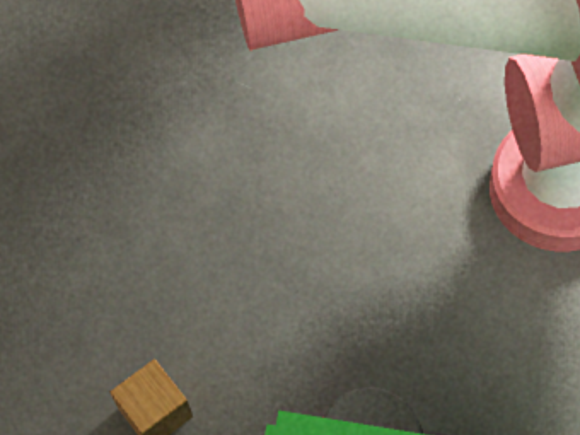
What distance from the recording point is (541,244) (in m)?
1.080

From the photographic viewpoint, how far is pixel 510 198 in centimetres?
107.2

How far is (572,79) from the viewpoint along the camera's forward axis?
2.901ft

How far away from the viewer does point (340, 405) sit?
0.940 meters

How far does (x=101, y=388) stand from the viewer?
1.056 m

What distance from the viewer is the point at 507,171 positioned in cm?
108.2

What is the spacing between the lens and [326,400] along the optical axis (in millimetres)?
1044
